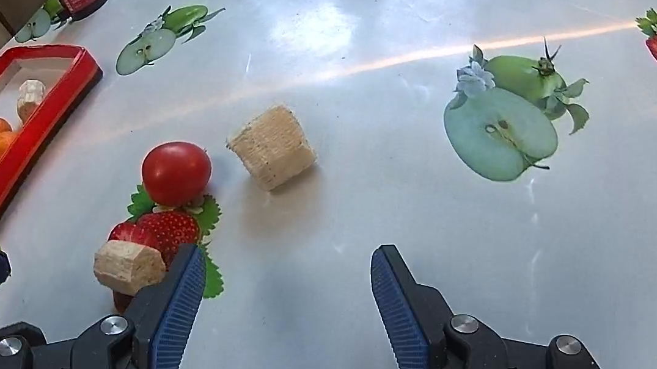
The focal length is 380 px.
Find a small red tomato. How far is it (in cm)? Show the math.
Location: (176, 171)
Opposite edges: (176, 141), (176, 206)
Apparent size = 206 - 141 = 65 px
Real size ≈ 3.1 cm
Distance = focal length · real size / apparent size = 380 · 3.1 / 65 = 18.1 cm
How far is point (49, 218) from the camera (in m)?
0.207
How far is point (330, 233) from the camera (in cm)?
15.7
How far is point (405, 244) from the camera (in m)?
0.145
